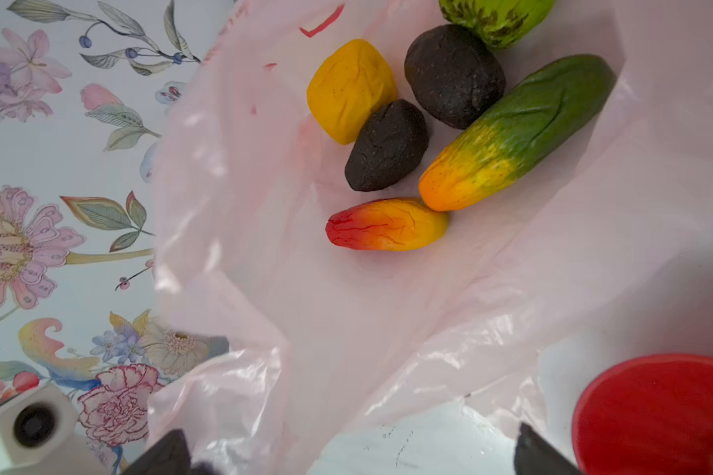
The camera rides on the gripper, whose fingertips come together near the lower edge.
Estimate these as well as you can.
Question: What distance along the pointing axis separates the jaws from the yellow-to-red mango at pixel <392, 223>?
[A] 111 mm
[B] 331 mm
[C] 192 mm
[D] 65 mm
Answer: [C]

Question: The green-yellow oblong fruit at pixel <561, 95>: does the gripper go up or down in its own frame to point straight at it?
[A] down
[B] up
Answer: [B]

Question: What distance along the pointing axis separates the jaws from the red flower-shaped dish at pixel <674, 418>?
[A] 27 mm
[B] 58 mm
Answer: [B]

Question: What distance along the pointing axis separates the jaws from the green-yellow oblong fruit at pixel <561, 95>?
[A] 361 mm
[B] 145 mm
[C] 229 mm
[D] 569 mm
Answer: [B]

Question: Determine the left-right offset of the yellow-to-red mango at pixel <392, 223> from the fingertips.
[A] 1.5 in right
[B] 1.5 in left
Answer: [A]

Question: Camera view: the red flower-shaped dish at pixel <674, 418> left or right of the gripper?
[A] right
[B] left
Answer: [A]

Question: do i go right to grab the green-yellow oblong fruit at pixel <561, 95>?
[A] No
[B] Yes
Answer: [B]

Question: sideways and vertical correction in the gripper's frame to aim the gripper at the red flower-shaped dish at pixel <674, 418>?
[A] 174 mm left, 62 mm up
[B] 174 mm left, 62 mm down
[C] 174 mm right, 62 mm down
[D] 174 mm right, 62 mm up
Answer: [C]

